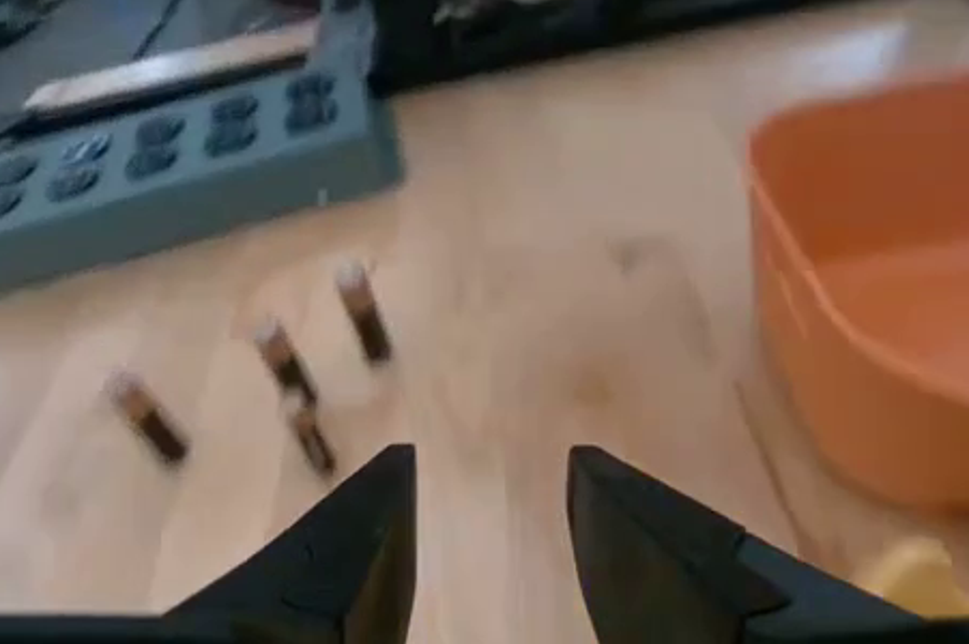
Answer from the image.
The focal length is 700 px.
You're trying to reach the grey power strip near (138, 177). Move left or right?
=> That's left.
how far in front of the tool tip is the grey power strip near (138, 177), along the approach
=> About 34 centimeters along the axis.
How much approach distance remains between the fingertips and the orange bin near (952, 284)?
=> Approximately 18 centimeters.
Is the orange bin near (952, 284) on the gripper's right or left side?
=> Right, judging by the image.
